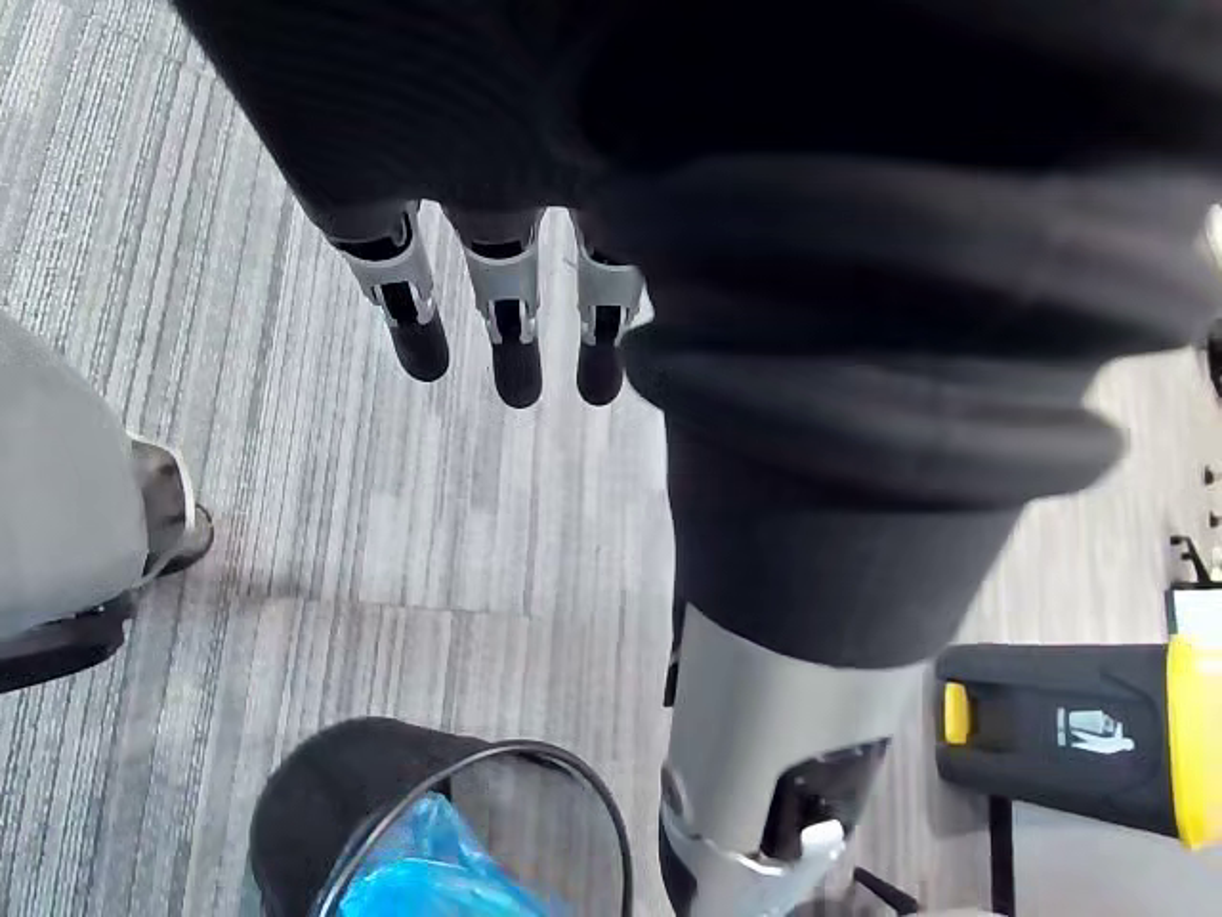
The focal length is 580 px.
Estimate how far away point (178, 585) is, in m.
0.421
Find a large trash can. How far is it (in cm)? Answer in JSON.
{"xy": [1104, 734], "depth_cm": 99.3}
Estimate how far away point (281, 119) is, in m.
0.069
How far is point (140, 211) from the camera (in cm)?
43.4
